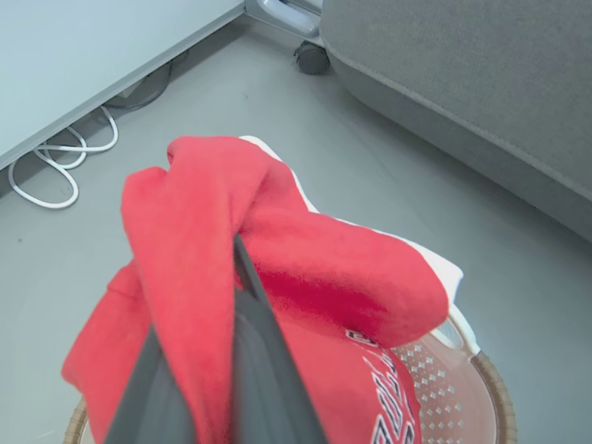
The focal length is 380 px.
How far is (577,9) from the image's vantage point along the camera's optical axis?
0.331 meters

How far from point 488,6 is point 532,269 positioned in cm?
31.2

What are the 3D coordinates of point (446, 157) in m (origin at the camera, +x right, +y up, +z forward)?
(0.218, 0.096, 0.601)

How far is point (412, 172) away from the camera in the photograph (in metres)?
0.585

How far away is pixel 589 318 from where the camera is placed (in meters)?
0.482

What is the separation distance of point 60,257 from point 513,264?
1.943 feet

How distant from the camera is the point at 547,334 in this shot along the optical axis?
0.471 m

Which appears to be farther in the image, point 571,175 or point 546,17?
point 571,175

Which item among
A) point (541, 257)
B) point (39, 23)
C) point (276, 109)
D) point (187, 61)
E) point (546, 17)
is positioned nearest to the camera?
point (546, 17)

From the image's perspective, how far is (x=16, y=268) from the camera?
0.461 meters

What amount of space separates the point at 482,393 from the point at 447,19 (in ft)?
1.125

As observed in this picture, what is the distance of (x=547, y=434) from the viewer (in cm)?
41.5

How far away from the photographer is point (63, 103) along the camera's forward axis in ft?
1.609

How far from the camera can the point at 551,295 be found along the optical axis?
49.5 centimetres

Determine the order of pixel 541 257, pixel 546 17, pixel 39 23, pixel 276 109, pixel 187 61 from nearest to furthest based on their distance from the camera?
pixel 546 17, pixel 39 23, pixel 541 257, pixel 276 109, pixel 187 61

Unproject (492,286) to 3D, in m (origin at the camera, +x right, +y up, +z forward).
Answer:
(0.231, -0.077, 0.497)

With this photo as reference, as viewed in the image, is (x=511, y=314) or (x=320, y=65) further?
(x=320, y=65)

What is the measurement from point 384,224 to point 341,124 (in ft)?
0.631

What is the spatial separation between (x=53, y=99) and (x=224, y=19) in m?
0.336

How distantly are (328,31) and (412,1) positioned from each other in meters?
0.142

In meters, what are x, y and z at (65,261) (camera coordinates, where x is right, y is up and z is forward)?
(-0.318, -0.056, 0.471)

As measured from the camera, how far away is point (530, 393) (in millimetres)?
435
